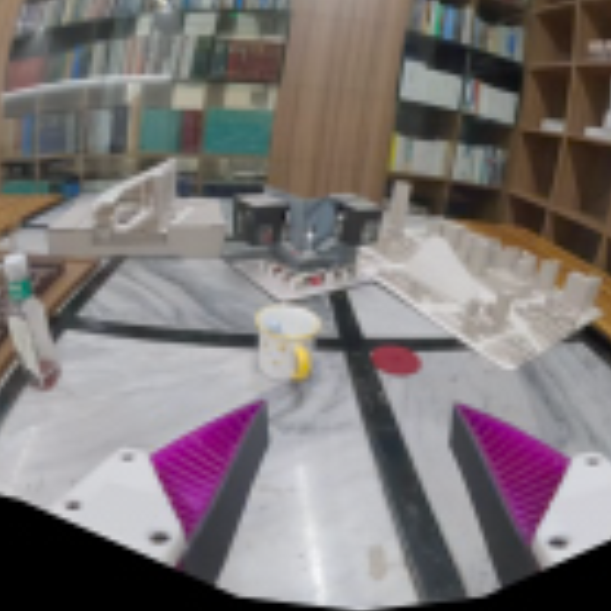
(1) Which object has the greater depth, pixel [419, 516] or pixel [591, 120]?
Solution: Pixel [591, 120] is further away.
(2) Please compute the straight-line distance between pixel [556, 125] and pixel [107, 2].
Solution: It's about 3.17 m.
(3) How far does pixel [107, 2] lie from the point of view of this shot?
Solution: Estimated at 1.67 m.
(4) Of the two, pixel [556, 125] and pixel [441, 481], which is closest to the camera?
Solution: Pixel [441, 481] is nearer.
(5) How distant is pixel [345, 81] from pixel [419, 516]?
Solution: Roughly 2.37 m.
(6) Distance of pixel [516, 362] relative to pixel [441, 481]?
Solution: I get 0.36 m.
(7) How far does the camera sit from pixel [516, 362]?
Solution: It's roughly 0.67 m from the lens.
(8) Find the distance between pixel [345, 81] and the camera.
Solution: Somewhere near 2.10 m.
